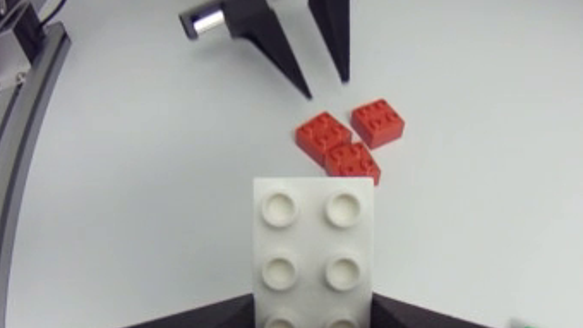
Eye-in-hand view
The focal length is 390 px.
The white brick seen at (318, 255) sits 4.1 in from the camera.
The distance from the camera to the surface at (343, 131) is 11.6 in.
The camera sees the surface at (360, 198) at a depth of 4.0 in.
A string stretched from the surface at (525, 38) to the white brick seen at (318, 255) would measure 18.2 in.
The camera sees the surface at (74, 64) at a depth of 16.5 in.
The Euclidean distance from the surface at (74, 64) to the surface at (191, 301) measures 13.5 in.
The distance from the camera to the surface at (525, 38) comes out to 16.3 in.
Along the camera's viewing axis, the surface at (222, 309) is 3.2 in out.
